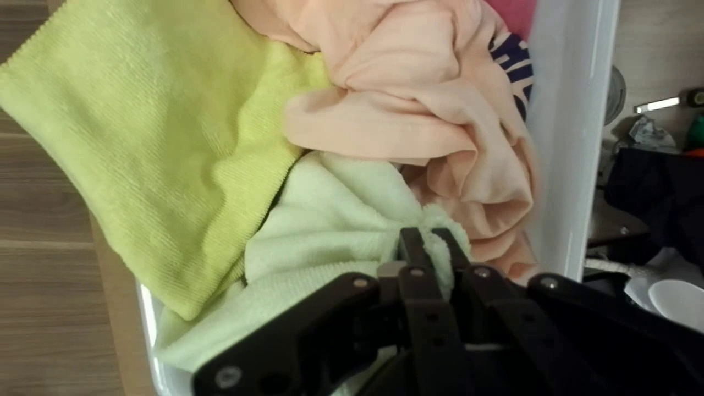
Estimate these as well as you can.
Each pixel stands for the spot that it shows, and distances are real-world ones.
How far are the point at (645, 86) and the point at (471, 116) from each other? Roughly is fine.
0.51 meters.
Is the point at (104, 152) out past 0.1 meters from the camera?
Yes.
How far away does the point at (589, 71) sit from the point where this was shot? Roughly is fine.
0.22 meters.
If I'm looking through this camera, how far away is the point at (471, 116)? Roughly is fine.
0.22 meters.
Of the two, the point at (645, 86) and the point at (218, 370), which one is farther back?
The point at (645, 86).
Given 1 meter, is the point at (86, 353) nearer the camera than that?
Yes.
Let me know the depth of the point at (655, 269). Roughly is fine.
0.59 meters.
